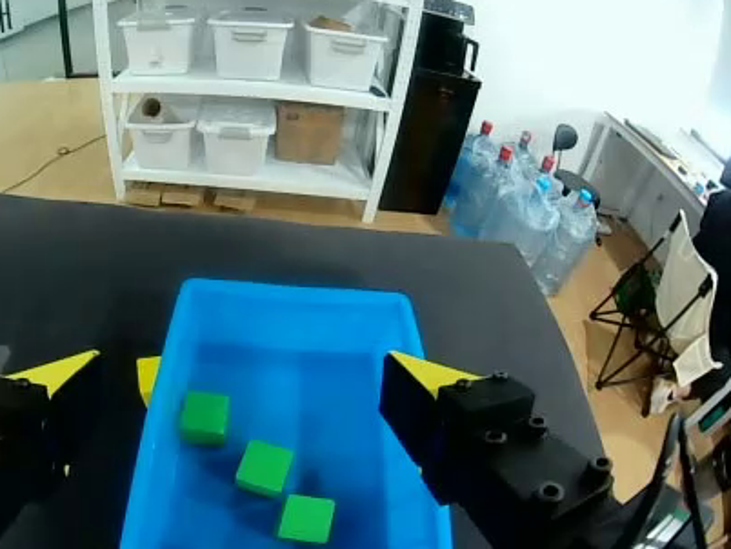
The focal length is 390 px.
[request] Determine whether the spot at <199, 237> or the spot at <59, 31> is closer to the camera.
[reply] The spot at <199, 237>
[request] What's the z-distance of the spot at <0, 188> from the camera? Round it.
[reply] 123 cm
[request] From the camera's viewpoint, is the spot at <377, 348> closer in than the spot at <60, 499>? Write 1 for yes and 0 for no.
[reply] 0
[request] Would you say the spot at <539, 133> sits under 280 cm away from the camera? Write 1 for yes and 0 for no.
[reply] 1
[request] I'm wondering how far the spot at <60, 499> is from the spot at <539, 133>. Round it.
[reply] 230 cm
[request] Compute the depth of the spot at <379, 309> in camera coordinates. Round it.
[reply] 29 cm
